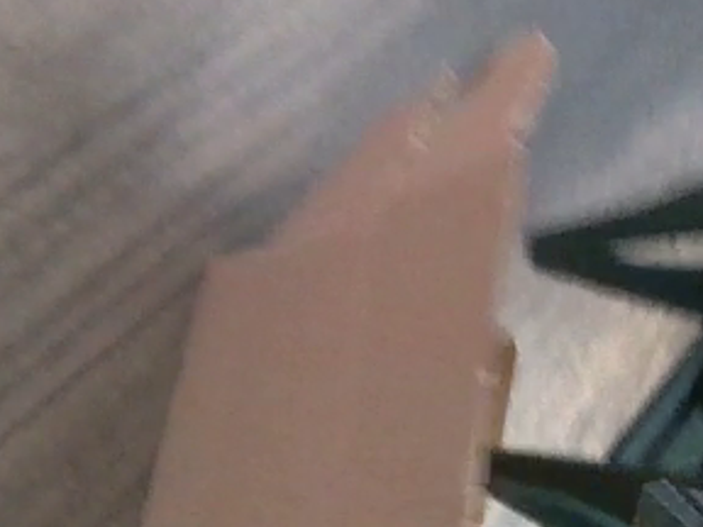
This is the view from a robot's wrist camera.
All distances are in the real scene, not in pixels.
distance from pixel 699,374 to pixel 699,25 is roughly 16.7 centimetres
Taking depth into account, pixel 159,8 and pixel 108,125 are 4.5 centimetres apart.
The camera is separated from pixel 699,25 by 47.6 centimetres.
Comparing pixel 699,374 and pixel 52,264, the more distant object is pixel 699,374.
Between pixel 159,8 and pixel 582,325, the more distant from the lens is pixel 582,325.
